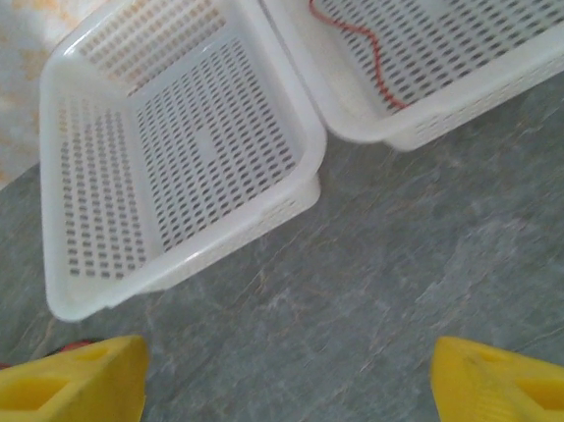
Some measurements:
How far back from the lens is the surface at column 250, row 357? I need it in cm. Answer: 33.6 centimeters
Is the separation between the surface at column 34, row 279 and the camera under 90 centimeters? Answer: yep
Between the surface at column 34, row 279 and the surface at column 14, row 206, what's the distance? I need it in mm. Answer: 152 millimeters
